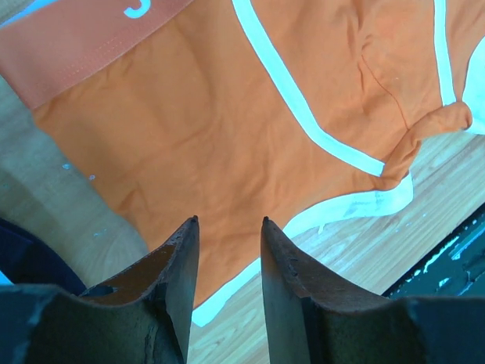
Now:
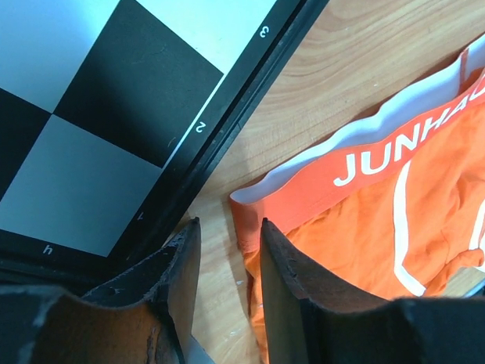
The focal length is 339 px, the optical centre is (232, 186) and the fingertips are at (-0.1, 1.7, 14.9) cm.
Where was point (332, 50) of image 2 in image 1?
out of view
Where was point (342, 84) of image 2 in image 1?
out of view
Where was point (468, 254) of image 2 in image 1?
[443, 111]
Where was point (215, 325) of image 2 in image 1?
[65, 222]
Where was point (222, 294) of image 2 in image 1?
[50, 182]
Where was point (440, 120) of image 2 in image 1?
out of view
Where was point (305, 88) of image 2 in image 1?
out of view
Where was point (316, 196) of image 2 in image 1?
[105, 32]
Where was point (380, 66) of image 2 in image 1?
out of view
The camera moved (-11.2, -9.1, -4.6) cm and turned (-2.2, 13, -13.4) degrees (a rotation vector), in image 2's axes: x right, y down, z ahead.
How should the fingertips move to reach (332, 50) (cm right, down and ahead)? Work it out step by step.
In image 1: out of view, so can't triangulate
Depth by eye ≈ 14.5 cm
Right of the camera = (x - centre x) × depth / focal length = (332 - 232) × 14.5 / 339 = 4.3 cm
Down from the camera = (y - centre y) × depth / focal length = (50 - 186) × 14.5 / 339 = -5.8 cm
Offset = (right, down, depth) - fingertips = (4.3, -5.8, 14.5) - (-0.1, 1.7, 14.9) = (4.4, -7.5, -0.4) cm
Between the fingers? no
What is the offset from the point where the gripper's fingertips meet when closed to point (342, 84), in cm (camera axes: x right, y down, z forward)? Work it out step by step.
In image 1: out of view, so can't triangulate
Depth by eye ≈ 15.7 cm
Right of the camera = (x - centre x) × depth / focal length = (342 - 232) × 15.7 / 339 = 5.1 cm
Down from the camera = (y - centre y) × depth / focal length = (84 - 186) × 15.7 / 339 = -4.7 cm
Offset = (right, down, depth) - fingertips = (5.1, -4.7, 15.7) - (-0.1, 1.7, 14.9) = (5.2, -6.4, 0.8) cm
Between the fingers? no
